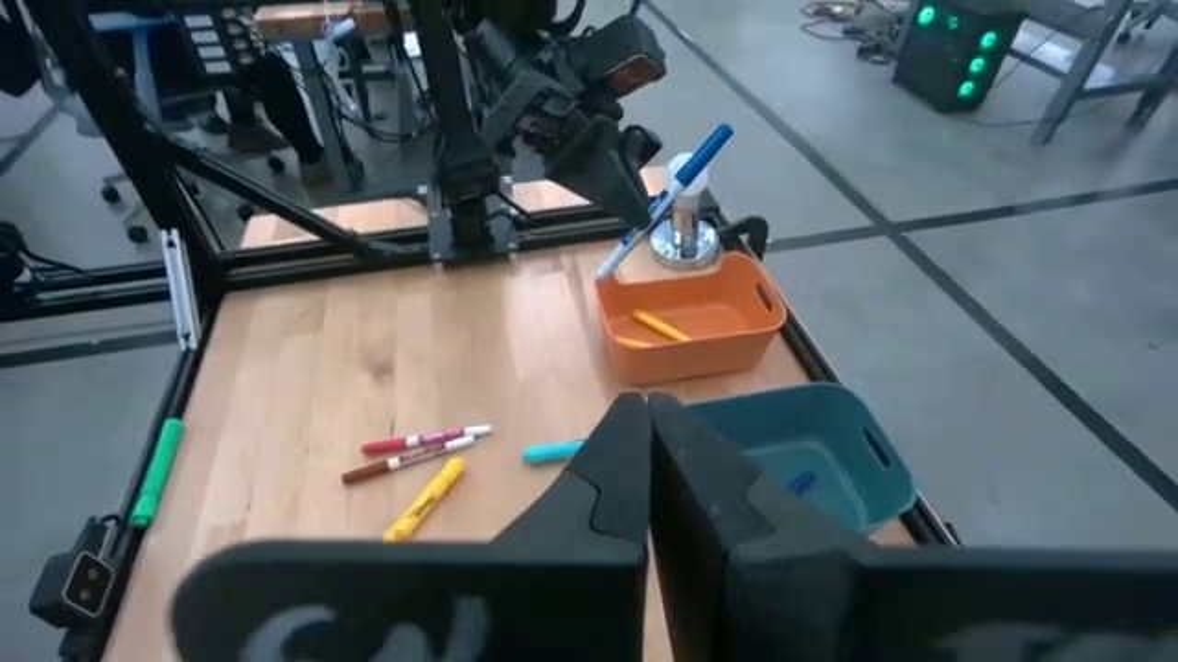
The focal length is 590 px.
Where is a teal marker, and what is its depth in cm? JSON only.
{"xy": [150, 497], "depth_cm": 57.0}
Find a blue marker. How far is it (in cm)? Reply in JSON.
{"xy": [542, 453], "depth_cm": 60.3}
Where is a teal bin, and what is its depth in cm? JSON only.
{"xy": [803, 429], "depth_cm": 60.9}
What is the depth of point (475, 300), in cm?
79.8
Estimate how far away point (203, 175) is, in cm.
69.4
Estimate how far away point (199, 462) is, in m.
0.61
